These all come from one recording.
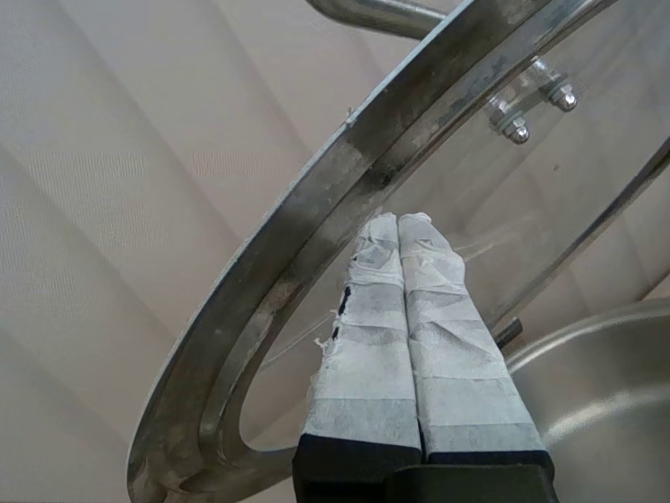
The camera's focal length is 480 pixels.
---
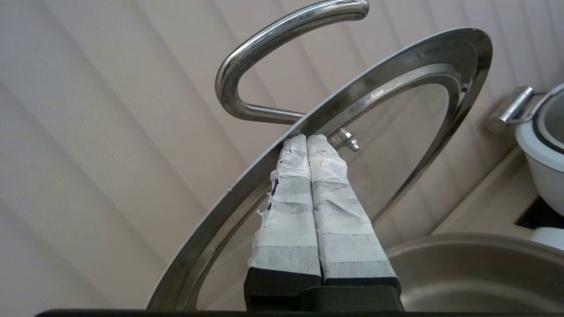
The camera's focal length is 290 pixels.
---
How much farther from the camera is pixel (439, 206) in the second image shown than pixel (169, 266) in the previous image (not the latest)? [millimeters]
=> 200
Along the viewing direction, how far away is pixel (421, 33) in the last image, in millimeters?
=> 426
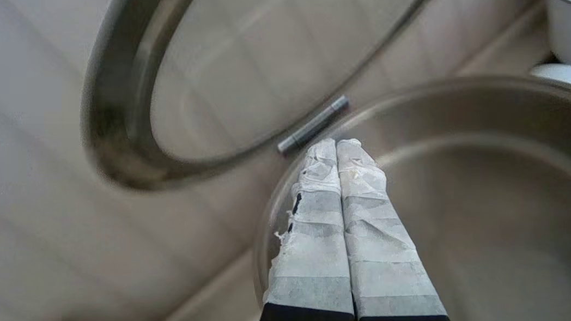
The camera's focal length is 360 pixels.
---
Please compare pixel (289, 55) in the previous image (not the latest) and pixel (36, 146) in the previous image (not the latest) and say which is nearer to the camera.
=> pixel (36, 146) in the previous image (not the latest)
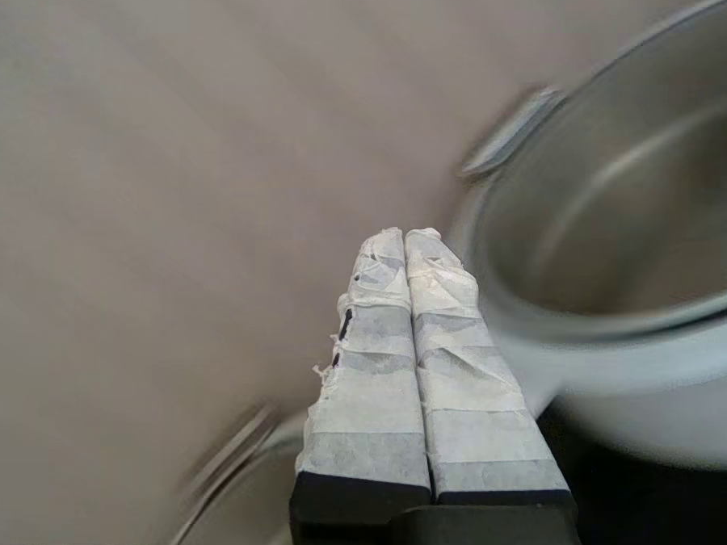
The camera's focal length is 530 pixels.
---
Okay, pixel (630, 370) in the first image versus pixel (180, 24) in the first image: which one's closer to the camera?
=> pixel (180, 24) in the first image
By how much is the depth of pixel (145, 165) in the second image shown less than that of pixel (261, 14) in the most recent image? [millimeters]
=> 126
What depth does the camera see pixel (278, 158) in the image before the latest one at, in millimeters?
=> 483
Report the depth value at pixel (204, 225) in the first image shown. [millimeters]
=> 317
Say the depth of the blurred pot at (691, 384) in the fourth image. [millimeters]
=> 272
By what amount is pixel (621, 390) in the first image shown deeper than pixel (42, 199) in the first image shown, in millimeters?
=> 75
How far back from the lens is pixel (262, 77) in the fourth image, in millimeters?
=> 458
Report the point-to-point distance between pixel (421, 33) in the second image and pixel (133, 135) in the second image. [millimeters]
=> 418
